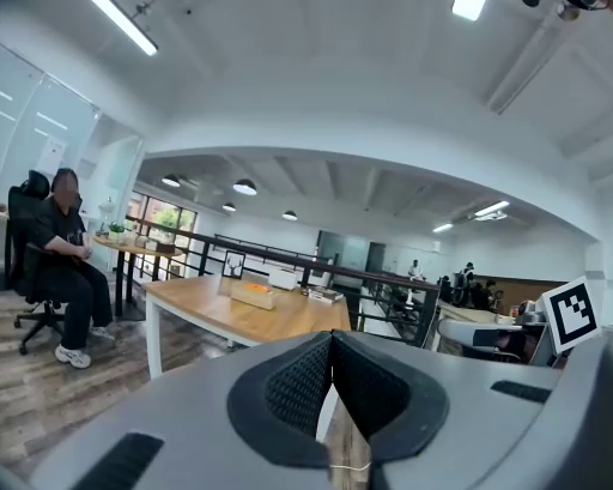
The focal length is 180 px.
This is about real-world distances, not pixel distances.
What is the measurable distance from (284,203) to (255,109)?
5009 millimetres

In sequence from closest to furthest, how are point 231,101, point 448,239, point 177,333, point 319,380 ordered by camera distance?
point 319,380 → point 177,333 → point 231,101 → point 448,239

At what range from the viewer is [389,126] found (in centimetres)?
166.4

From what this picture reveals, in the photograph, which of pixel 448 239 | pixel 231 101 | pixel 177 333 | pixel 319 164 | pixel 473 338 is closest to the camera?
pixel 473 338

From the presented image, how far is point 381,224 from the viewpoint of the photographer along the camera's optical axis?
20.738 ft

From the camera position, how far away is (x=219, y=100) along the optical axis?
2.312 metres

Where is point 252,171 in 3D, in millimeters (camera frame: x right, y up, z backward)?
(-1860, 2443, -5788)

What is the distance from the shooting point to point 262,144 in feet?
6.470

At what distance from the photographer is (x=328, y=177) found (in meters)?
5.356

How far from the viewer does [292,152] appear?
195.9cm

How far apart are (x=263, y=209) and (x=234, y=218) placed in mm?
1391

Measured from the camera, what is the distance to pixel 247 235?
7234 millimetres

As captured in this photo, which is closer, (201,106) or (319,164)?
(201,106)

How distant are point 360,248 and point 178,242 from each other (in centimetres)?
747.3

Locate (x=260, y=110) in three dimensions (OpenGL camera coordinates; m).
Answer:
(-0.649, 1.777, -2.073)

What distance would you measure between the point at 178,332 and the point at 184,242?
21.744 feet

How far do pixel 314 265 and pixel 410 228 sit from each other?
225.63 inches

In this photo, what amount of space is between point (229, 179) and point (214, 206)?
1174mm

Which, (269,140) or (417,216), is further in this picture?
(417,216)

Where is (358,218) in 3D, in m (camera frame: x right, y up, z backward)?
(1.934, 0.986, -6.519)

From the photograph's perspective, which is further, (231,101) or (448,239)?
(448,239)

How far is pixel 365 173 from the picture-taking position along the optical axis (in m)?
4.668

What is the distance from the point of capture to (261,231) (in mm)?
7146
